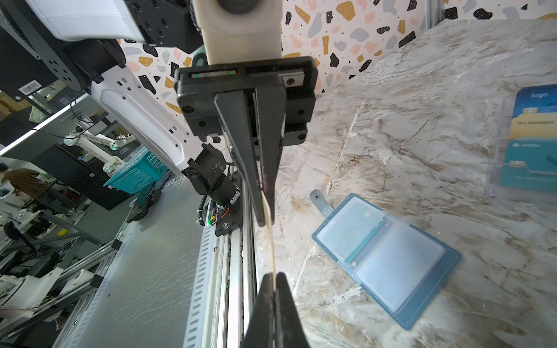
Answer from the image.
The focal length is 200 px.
The z-distance from the camera to pixel (367, 152) is 39.1 cm.
From where the picture was taken, pixel (499, 261) is about 20.5 cm away.
A straight line from pixel (367, 152) to pixel (385, 31) would be 49.2 cm long.
Looking through the camera, pixel (385, 31) is about 63.3 cm away.
